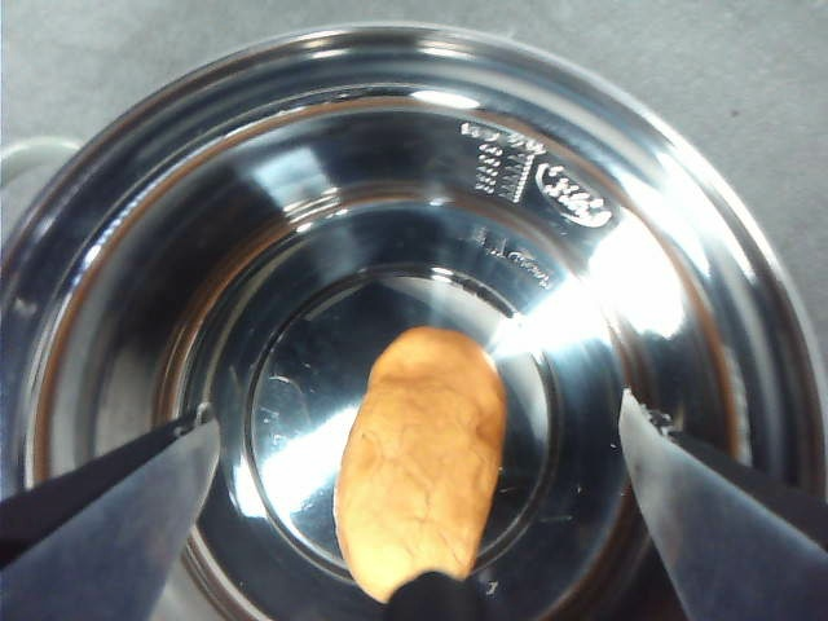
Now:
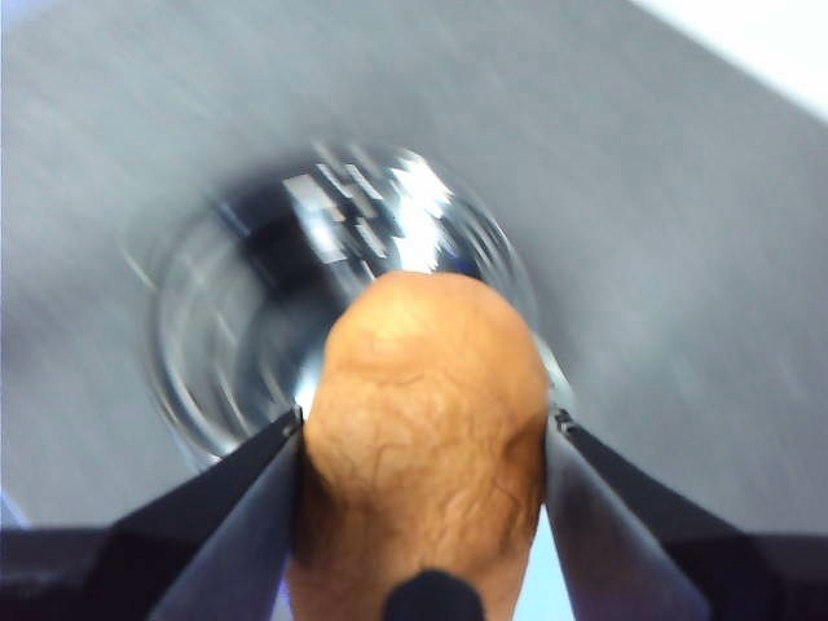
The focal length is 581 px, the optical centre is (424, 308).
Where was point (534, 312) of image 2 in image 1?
hidden
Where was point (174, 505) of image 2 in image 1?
on the gripper
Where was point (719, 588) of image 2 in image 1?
on the gripper
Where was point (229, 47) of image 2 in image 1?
out of view
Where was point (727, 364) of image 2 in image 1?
out of view
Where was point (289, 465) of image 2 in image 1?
on the gripper
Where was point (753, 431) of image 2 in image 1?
out of view
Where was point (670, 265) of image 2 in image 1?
out of view
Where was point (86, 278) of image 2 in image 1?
out of view
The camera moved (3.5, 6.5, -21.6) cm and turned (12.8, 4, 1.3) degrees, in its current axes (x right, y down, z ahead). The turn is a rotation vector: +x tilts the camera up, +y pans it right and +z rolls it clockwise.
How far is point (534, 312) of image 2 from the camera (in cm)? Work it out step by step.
Same point in image 1: hidden, so can't triangulate
Estimated depth ≈ 50.2 cm
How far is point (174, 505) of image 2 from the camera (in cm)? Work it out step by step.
Same point in image 1: it moves with the camera, so can't triangulate
Estimated depth ≈ 8.5 cm
